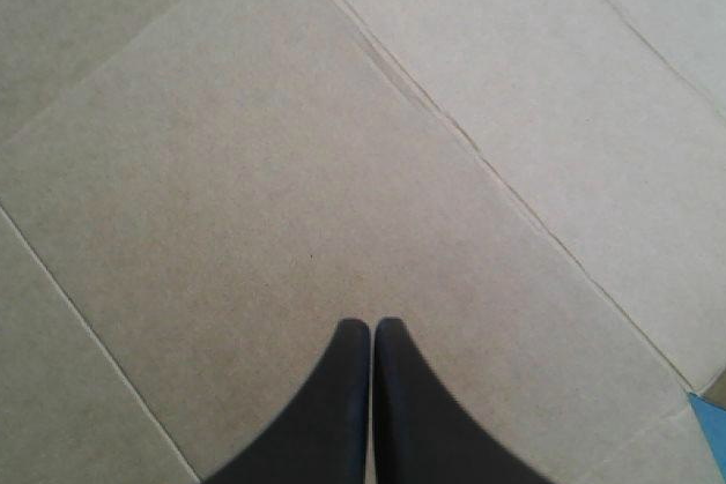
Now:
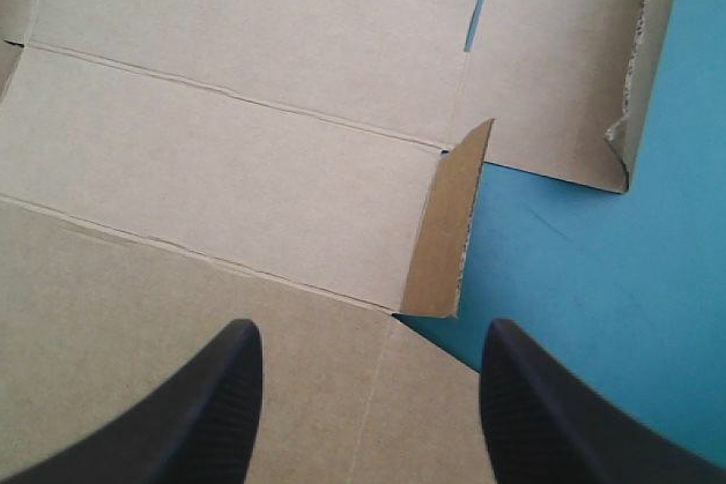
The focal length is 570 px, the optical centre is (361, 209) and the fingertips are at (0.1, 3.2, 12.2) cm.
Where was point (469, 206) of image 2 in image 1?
out of view
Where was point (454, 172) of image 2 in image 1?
out of view
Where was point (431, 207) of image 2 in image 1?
out of view
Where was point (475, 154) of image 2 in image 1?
out of view
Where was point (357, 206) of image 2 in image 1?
[712, 239]
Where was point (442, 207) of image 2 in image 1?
out of view
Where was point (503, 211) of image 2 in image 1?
out of view
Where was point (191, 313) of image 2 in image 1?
[440, 227]
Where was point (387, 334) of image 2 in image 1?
[667, 412]
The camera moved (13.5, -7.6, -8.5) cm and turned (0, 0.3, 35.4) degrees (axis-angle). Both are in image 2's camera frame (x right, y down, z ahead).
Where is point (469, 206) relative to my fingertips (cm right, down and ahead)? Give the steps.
Match in image 1: out of view, so can't triangulate
Estimated depth: about 24.5 cm
Right of the camera = (x - centre x) * depth / focal length = (469 - 361) * 24.5 / 570 = 4.6 cm
Down from the camera = (y - centre y) * depth / focal length = (206 - 209) * 24.5 / 570 = -0.1 cm
Offset = (right, down, depth) - fingertips = (4.6, -0.1, 24.5) - (0.1, 3.2, 12.2) = (4.5, -3.3, 12.3) cm
Between the fingers? no
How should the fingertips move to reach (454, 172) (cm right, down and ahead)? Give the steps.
Match in image 1: out of view, so can't triangulate
Estimated depth: about 28.8 cm
Right of the camera = (x - centre x) * depth / focal length = (454 - 361) * 28.8 / 570 = 4.7 cm
Down from the camera = (y - centre y) * depth / focal length = (172 - 209) * 28.8 / 570 = -1.9 cm
Offset = (right, down, depth) - fingertips = (4.7, -1.9, 28.8) - (0.1, 3.2, 12.2) = (4.6, -5.1, 16.6) cm
Between the fingers? no
